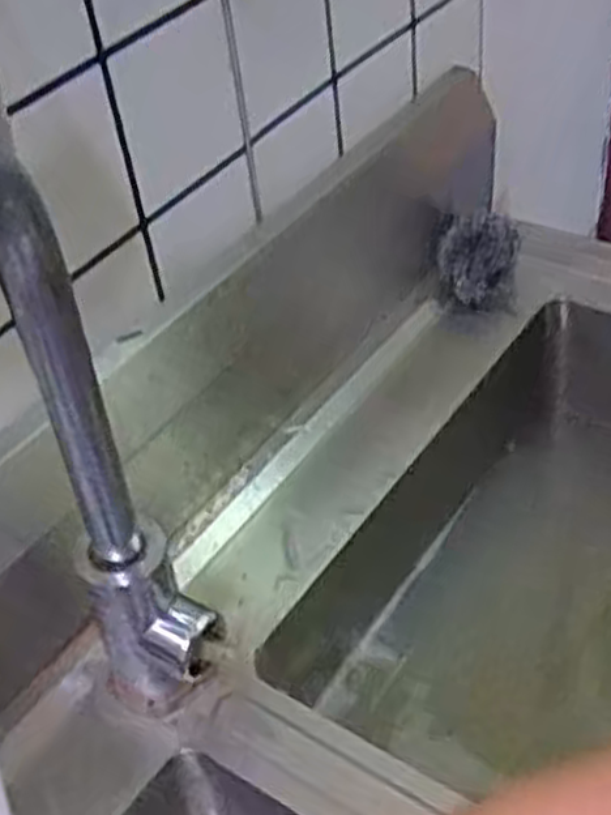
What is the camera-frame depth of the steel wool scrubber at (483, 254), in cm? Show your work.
Edge pixels: (478, 211), (478, 312)
Actual size across the view: about 8.0 cm
Apparent size = 312 - 211 = 101 px
Focal length: about 1010 px
Distance = focal length * actual size / apparent size = 1010 * 8.0 / 101 = 80.0 cm
